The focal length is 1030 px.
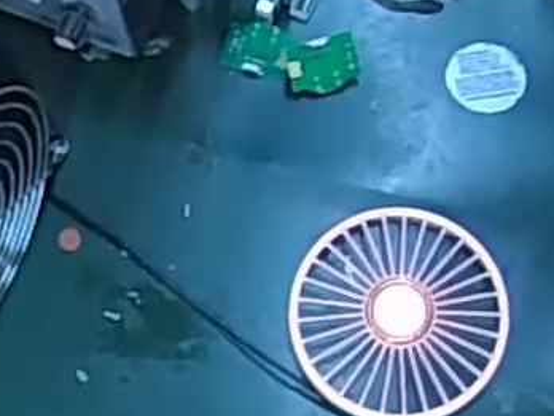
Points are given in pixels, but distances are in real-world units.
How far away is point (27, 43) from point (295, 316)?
0.171 metres

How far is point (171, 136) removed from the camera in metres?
0.454

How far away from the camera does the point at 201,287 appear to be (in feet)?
1.431

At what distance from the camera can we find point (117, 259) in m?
0.440

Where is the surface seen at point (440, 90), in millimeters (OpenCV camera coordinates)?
(71, -51, 455)

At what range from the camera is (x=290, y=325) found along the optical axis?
1.374 ft

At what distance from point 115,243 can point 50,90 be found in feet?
0.246

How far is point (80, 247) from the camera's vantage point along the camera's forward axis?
1.447ft

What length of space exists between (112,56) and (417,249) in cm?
15.8

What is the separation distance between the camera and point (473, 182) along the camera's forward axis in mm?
442

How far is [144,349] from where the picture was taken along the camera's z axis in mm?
428

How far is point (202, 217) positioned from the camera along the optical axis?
0.445m

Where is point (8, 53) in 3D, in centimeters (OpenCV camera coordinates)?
(-11.9, -6.8, 46.4)

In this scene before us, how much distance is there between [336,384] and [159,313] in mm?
81

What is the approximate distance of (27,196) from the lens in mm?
409

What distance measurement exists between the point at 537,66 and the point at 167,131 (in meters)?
0.165

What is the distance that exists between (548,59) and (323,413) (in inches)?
7.27

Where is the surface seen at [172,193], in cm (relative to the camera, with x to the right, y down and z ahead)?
(-4.5, -0.6, 44.7)
